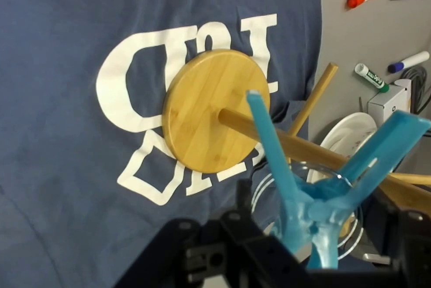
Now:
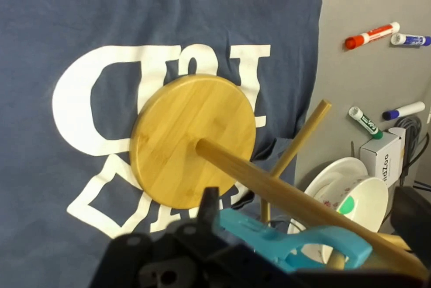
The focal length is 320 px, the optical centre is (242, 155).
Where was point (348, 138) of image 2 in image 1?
[356, 94]
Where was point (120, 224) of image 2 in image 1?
[160, 190]
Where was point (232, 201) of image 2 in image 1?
[253, 163]
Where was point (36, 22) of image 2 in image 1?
[76, 21]
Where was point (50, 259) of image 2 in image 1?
[108, 224]
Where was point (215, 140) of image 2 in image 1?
[235, 108]
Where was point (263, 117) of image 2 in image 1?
[275, 83]
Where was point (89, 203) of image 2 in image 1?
[134, 174]
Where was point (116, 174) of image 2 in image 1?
[154, 147]
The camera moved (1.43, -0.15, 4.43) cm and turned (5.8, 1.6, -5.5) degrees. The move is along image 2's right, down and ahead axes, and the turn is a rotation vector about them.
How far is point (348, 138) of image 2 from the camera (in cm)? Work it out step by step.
Same point in image 1: (356, 94)
Lens distortion: small
Corrected for the turn = (356, 94) rotated by (-5.8, -1.6, 5.5) degrees = (348, 138)
Shift in x = 348 - 348 = 0 px, too small to triangulate
Estimated depth: about 58.9 cm
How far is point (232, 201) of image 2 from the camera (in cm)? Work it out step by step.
Same point in image 1: (253, 163)
Lens distortion: small
Corrected for the turn = (253, 163) rotated by (-5.8, -1.6, 5.5) degrees = (242, 196)
Shift in x = 242 - 232 = 10 px
Pixels from centre = 242 - 242 = 0 px
Depth = (focal length * move right - pixels from centre * move ahead) / shift = (320 * 1.43 - 0 * 4.43) / 10 = (457.6 - 0) / 10 = 457.6 / 10 = 45.8 cm
